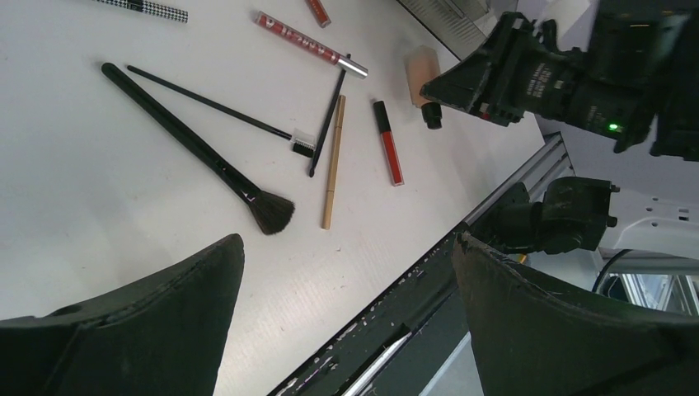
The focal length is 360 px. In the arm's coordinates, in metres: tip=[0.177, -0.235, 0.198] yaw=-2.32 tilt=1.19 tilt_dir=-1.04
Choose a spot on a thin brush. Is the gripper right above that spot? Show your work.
Thin brush: at (270, 208)
Spot straight below the gripper: (219, 259)
Error right in the image: about 0.039 m
Error up in the image: about 0.046 m
Image right, in the arm's axes = (cos(yaw), sin(yaw)) = (cos(-2.32), sin(-2.32)) = (-0.681, -0.732)
Image up, in the arm's axes = (-sin(yaw), cos(yaw)) = (0.732, -0.681)
Move = error right * image right + error up * image up = 0.039 * (-0.681, -0.732) + 0.046 * (0.732, -0.681) = (0.007, -0.060) m
New position = tip + move = (0.177, -0.235) + (0.007, -0.060) = (0.184, -0.295) m
Distance to move = sqrt(0.007^2 + (-0.060)^2) = 0.060 m
Lined up (within 0.02 m)? 0.060 >= 0.02, so no
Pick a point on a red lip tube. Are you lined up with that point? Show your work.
Red lip tube: at (379, 107)
Spot straight below the gripper: (219, 259)
Error right in the image: about 0.170 m
Error up in the image: about 0.183 m
Image right, in the arm's axes = (cos(yaw), sin(yaw)) = (cos(-2.32), sin(-2.32)) = (-0.681, -0.732)
Image up, in the arm's axes = (-sin(yaw), cos(yaw)) = (0.732, -0.681)
Move = error right * image right + error up * image up = 0.170 * (-0.681, -0.732) + 0.183 * (0.732, -0.681) = (0.018, -0.249) m
New position = tip + move = (0.177, -0.235) + (0.018, -0.249) = (0.195, -0.484) m
Distance to move = sqrt(0.018^2 + (-0.249)^2) = 0.250 m
Lined up (within 0.02 m)? 0.250 >= 0.02, so no
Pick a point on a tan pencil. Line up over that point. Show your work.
Tan pencil: at (340, 101)
Spot straight below the gripper: (219, 259)
Error right in the image: about 0.118 m
Error up in the image: about 0.178 m
Image right, in the arm's axes = (cos(yaw), sin(yaw)) = (cos(-2.32), sin(-2.32)) = (-0.681, -0.732)
Image up, in the arm's axes = (-sin(yaw), cos(yaw)) = (0.732, -0.681)
Move = error right * image right + error up * image up = 0.118 * (-0.681, -0.732) + 0.178 * (0.732, -0.681) = (0.050, -0.208) m
New position = tip + move = (0.177, -0.235) + (0.050, -0.208) = (0.227, -0.443) m
Distance to move = sqrt(0.050^2 + (-0.208)^2) = 0.214 m
Lined up before the move (within 0.02 m)? 0.214 >= 0.02, so no
